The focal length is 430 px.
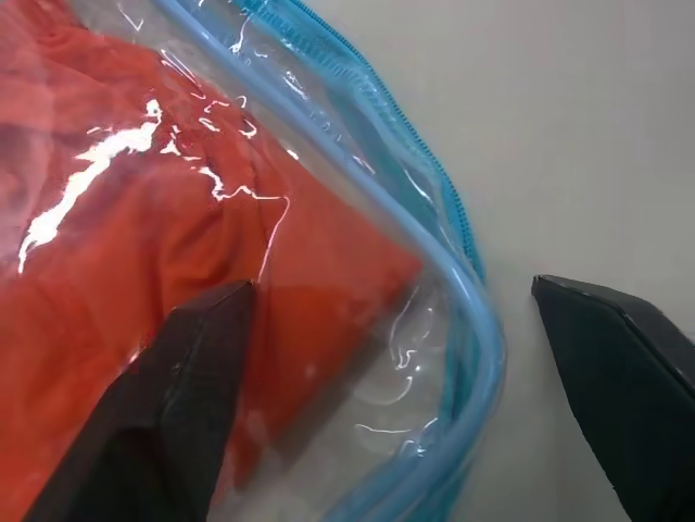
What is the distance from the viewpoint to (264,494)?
0.11m

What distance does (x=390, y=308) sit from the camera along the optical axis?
9.8cm

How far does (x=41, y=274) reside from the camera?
107 millimetres

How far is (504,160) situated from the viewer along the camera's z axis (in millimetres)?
112

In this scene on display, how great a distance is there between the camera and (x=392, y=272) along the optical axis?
9.7 centimetres

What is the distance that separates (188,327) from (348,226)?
0.151ft

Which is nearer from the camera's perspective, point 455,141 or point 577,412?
point 577,412

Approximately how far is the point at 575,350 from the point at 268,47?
0.352 feet

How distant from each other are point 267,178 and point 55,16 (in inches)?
3.61

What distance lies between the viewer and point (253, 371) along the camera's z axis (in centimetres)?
9.6

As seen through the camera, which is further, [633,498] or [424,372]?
[424,372]

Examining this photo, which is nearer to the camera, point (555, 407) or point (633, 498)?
point (633, 498)

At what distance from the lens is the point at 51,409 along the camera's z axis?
99 millimetres

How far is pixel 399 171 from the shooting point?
0.339 feet

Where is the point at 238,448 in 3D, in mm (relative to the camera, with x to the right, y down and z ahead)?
(-25, 43, 98)

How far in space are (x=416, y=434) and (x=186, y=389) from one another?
0.05 meters

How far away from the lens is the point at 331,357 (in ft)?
0.31

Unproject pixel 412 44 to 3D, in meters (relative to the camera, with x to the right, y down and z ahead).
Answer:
(0.019, -0.065, 0.127)

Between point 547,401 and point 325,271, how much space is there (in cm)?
5.8

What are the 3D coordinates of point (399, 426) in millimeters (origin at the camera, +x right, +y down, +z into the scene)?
(12, 37, 97)
